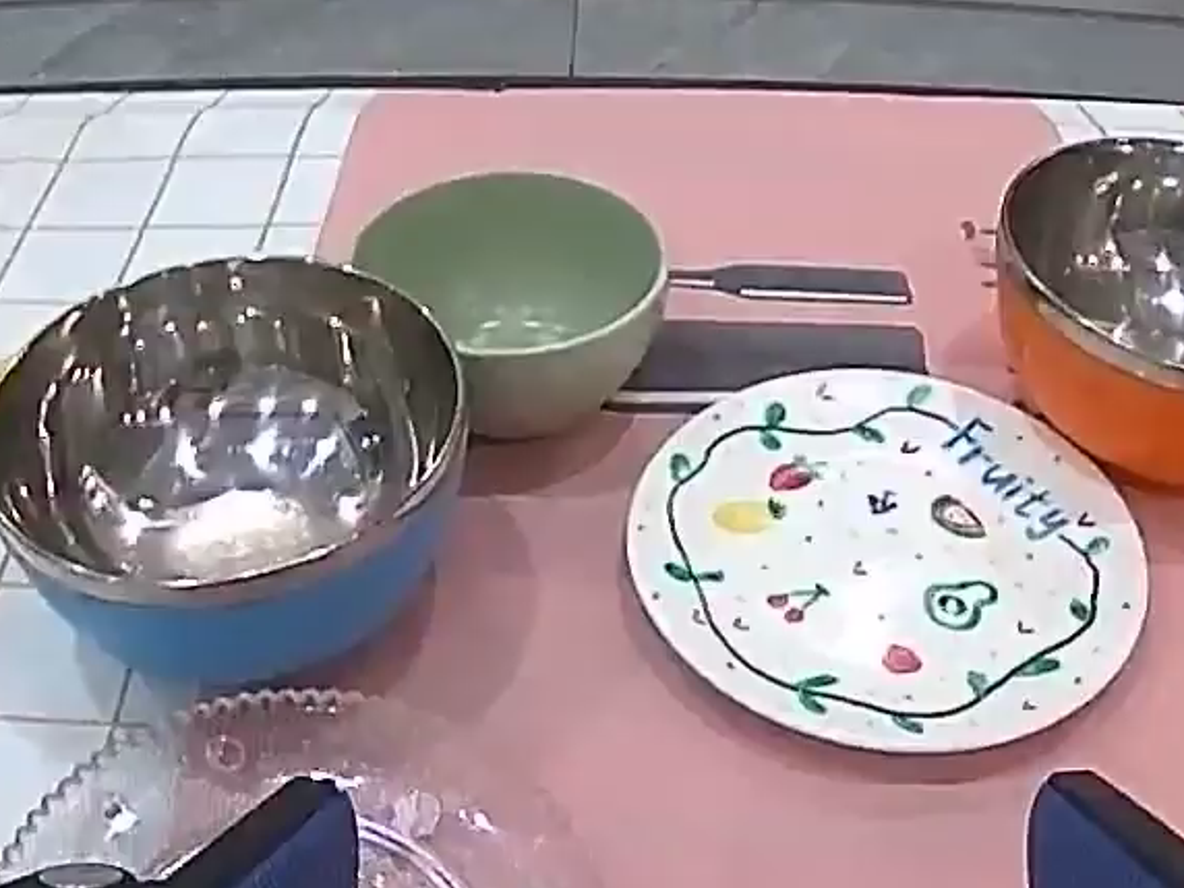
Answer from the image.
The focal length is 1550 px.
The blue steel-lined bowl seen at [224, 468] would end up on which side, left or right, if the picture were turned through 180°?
right
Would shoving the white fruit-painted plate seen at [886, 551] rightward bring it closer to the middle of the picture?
no
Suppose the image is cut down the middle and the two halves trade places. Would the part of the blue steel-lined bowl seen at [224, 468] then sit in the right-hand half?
yes
